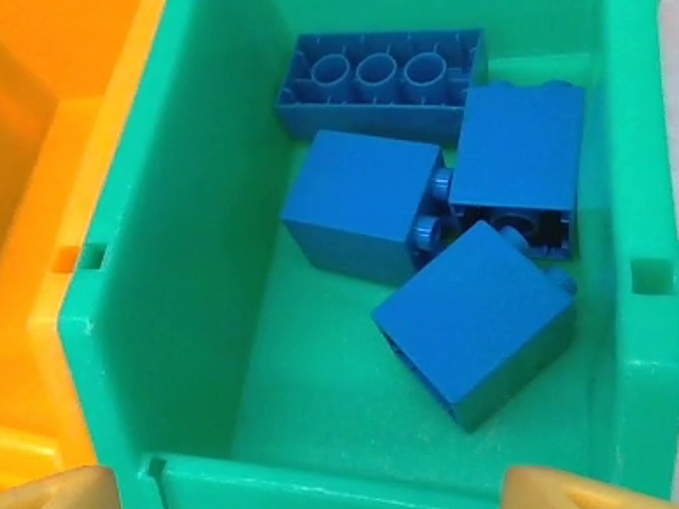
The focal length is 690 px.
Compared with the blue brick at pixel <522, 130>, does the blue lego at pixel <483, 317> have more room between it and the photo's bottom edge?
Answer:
no
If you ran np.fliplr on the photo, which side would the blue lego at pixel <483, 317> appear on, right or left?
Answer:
left
